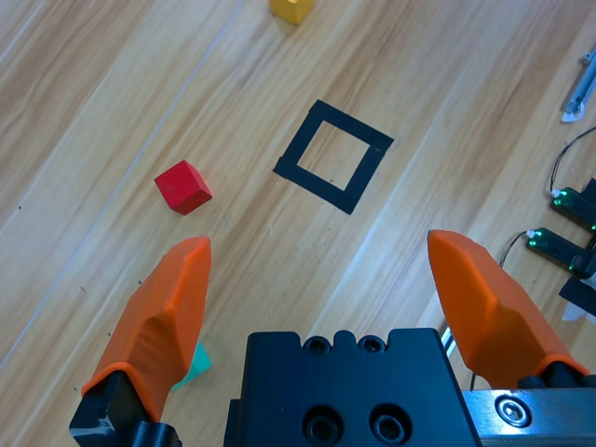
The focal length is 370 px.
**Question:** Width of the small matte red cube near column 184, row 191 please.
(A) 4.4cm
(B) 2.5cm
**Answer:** A

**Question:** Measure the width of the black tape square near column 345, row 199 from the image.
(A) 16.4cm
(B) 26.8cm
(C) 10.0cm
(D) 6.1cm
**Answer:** C

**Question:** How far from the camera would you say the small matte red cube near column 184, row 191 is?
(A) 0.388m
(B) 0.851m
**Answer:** A

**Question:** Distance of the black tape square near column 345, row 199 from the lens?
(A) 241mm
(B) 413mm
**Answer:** B

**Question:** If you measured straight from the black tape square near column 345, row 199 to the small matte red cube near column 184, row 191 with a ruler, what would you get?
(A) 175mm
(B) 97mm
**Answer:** A

